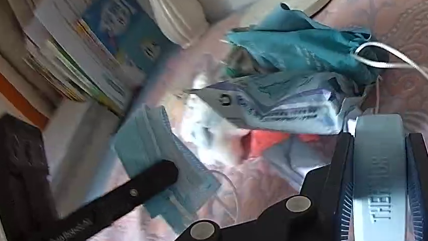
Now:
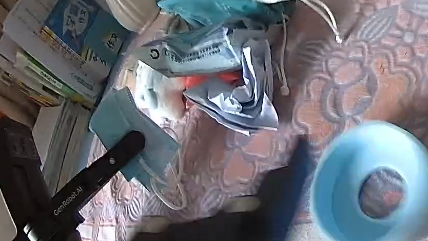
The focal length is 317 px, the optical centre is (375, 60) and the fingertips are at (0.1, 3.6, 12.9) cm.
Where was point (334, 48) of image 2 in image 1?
out of view
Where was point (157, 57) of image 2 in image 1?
[228, 104]
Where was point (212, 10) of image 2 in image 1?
[288, 52]
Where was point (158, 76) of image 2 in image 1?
[219, 118]
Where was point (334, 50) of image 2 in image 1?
out of view
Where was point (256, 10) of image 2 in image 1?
[354, 68]
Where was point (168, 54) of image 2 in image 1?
[245, 105]
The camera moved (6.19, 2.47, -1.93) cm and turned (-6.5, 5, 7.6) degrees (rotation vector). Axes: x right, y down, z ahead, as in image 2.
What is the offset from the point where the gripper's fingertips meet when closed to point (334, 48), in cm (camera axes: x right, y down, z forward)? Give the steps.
In image 1: out of view, so can't triangulate
Depth by eye ~ 23.9 cm
Right of the camera = (x - centre x) * depth / focal length = (334 - 375) * 23.9 / 317 = -3.1 cm
Down from the camera = (y - centre y) * depth / focal length = (48 - 60) * 23.9 / 317 = -0.9 cm
Offset = (right, down, depth) - fingertips = (-3.1, -0.9, 23.9) - (0.1, 3.6, 12.9) = (-3.2, -4.5, 11.0) cm
Between the fingers? no
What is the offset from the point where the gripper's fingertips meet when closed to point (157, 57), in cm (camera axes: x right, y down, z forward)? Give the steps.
In image 1: (228, 104)
Lens distortion: too large to triangulate
Depth by eye ~ 21.4 cm
Right of the camera ~ -17.8 cm
Down from the camera ~ -0.3 cm
Offset = (right, down, depth) - fingertips = (-17.8, -0.3, 21.4) - (0.1, 3.6, 12.9) = (-17.9, -3.9, 8.5) cm
Between the fingers? no
